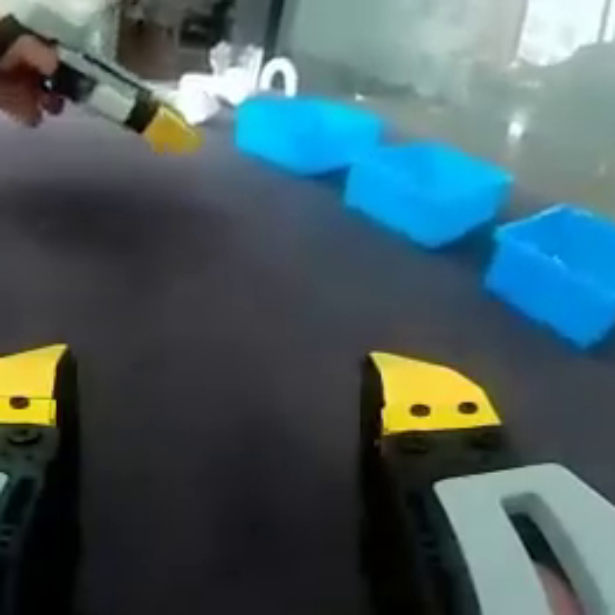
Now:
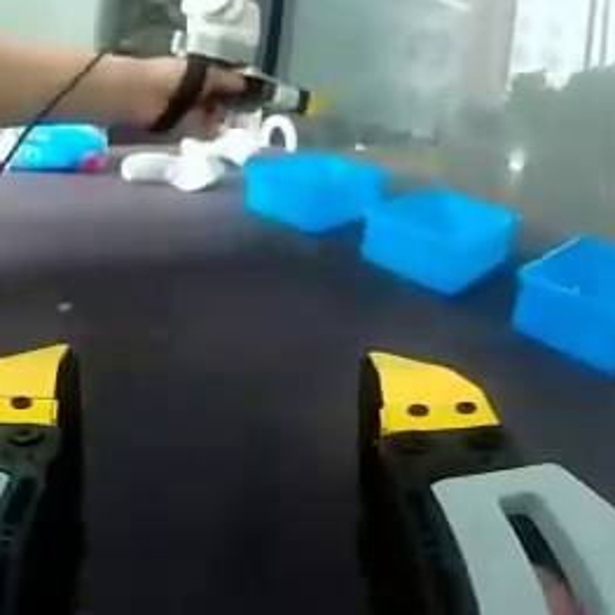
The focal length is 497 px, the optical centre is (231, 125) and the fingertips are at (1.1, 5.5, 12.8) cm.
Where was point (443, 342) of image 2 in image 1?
[414, 292]
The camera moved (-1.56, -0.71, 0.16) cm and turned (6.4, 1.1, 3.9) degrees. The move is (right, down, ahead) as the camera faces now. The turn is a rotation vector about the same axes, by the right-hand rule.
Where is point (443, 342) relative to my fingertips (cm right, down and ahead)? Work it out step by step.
Same point in image 1: (414, 292)
Lens distortion: too large to triangulate
Depth by eye ≈ 31.7 cm
Right of the camera ≈ 15.6 cm
Down from the camera ≈ 16.0 cm
Offset = (right, down, depth) − fingertips = (15.6, 16.0, 31.7) − (1.1, 5.5, 12.8) = (14.5, 10.5, 18.9) cm
Is that point where the fingertips would close? no
